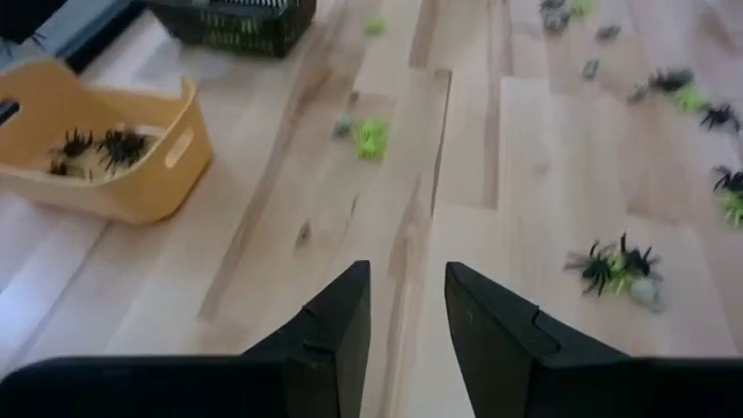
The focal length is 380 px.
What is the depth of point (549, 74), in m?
0.345
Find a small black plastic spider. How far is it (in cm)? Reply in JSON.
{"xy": [639, 265], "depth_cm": 23.2}
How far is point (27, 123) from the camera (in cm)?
28.5
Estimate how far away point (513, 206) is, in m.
0.264
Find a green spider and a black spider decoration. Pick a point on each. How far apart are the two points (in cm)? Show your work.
Green spider: pixel (690, 99), depth: about 31.6 cm
Black spider decoration: pixel (124, 144), depth: about 30.0 cm
Offset across the image: about 47.1 cm
Depth offset = 31.6 - 30.0 = 1.6 cm
Total distance = sqrt(offset across the image^2 + depth offset^2) = sqrt(47.1^2 + 1.6^2) = 47.1 cm
